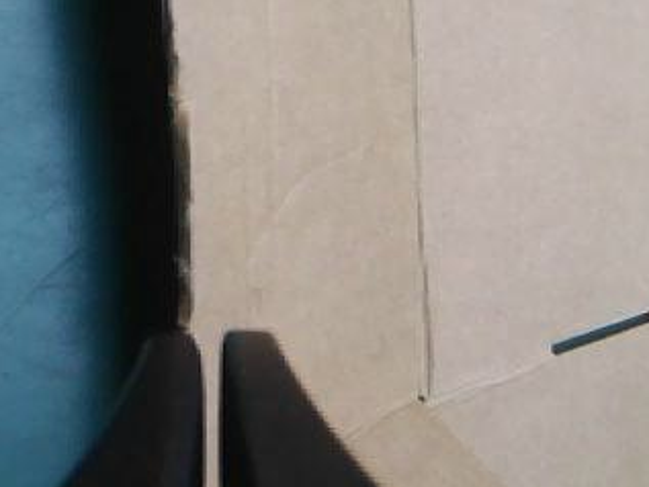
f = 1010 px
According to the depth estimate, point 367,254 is 28.4cm from the camera.
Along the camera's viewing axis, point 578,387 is 35.7cm out.
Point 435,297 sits 30.5cm from the camera.
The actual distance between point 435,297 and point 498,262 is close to 3.0cm.
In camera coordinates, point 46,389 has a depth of 21.9cm.
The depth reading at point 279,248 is 26.1cm.
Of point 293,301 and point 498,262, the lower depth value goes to point 293,301.
